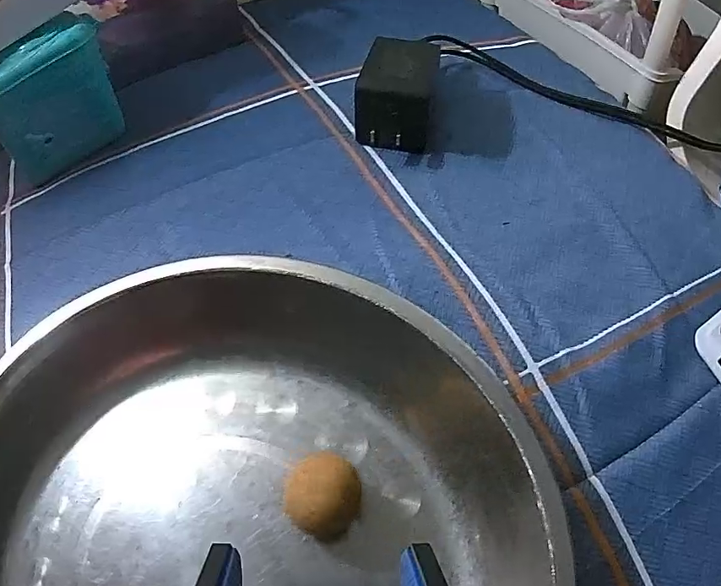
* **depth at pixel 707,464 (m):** 0.17
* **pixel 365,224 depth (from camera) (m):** 0.24
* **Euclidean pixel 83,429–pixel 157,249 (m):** 0.09
